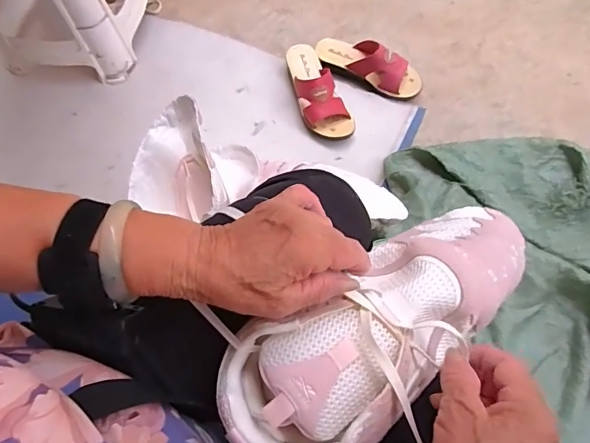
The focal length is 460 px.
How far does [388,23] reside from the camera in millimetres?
1020

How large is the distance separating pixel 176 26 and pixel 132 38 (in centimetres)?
10.3

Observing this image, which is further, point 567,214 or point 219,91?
point 219,91

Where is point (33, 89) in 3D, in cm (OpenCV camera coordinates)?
(-55.7, -28.0, 95.0)

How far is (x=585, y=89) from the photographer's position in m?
0.96

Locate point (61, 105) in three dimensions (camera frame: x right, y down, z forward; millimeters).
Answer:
(-491, -243, 940)

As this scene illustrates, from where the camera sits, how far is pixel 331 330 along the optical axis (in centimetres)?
32.5

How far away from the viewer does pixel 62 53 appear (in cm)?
89.4

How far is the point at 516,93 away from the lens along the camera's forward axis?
95.7cm

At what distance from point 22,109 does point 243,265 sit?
918 millimetres

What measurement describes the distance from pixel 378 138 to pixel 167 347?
668 millimetres

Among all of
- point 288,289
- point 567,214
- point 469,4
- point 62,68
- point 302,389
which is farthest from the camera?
point 469,4

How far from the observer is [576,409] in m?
0.72

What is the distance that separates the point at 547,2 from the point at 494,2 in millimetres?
120

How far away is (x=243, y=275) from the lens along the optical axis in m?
0.28

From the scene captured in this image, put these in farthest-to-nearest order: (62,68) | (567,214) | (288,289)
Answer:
(62,68) → (567,214) → (288,289)

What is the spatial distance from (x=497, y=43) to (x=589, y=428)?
2.493 ft

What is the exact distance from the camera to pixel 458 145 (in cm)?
88.9

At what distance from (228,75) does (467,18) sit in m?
0.54

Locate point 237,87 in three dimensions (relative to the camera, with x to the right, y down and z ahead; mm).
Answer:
(-121, -279, 946)

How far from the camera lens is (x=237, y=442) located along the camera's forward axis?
0.31 m

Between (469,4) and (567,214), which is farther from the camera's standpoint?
(469,4)

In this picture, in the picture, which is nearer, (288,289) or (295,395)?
(288,289)
